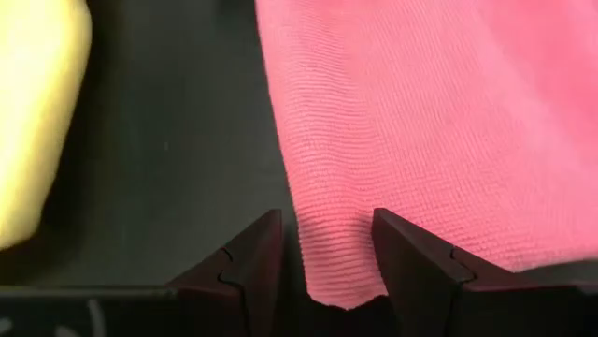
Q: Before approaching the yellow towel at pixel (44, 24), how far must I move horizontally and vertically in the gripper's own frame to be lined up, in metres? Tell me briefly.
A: You'd move 0.132 meters left and 0.072 meters up.
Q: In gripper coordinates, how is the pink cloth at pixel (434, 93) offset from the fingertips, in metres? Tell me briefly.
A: Travel 0.049 meters right, 0.042 meters up and 0.042 meters forward.
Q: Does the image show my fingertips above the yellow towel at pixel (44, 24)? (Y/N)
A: N.
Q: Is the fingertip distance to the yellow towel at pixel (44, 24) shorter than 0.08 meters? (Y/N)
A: N
